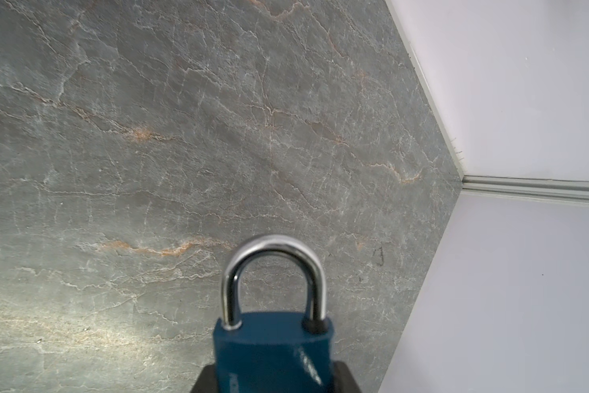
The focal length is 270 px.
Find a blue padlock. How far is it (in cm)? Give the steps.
Pixel: (270, 348)
Endpoints: (213, 334), (333, 334)
Apparent span = 333 − 213 = 120 px
Actual span ≈ 3.6 cm
Distance from the camera = focal length × actual span ÷ apparent span = 270 × 3.6 ÷ 120 = 8.1 cm
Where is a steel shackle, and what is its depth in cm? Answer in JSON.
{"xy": [281, 245], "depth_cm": 7.5}
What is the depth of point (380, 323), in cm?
58.0
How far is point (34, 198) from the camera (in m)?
0.215
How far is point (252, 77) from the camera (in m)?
0.303
